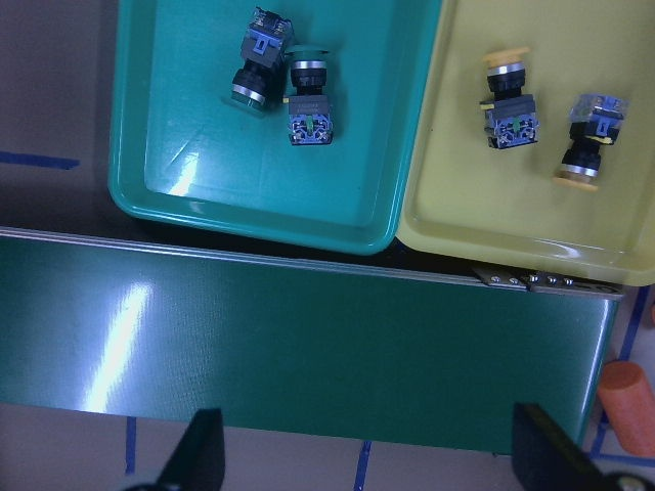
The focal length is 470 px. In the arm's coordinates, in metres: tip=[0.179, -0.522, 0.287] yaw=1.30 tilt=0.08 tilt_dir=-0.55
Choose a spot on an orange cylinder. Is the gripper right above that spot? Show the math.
Orange cylinder: pixel (626, 396)
Where the gripper would land: (351, 271)
Offset right in the image ≈ 0.264 m
Offset up in the image ≈ -0.141 m
Image right, in the arm's axes = (cos(yaw), sin(yaw)) = (cos(1.30), sin(1.30)) = (0.267, 0.964)
Image up, in the arm's axes = (-sin(yaw), cos(yaw)) = (-0.964, 0.267)
Move = offset right × image right + offset up × image up = 0.264 × (0.267, 0.964) + (-0.141) × (-0.964, 0.267) = (0.206, 0.217) m
Target = tip + move = (0.179, -0.522) + (0.206, 0.217) = (0.385, -0.305) m
Distance to move = √(0.206² + 0.217²) = 0.299 m
Lined up (within 0.02 m)? 0.299 ≥ 0.02, so no
